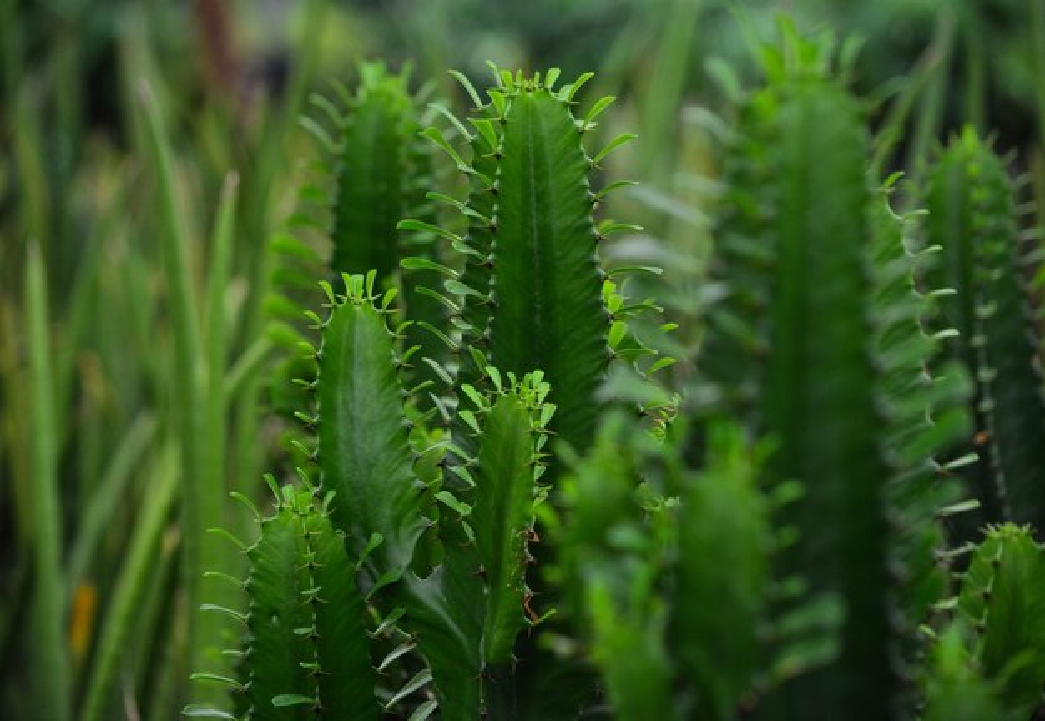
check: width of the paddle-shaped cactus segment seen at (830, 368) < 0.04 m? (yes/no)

no

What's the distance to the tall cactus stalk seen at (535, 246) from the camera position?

about 0.908 m

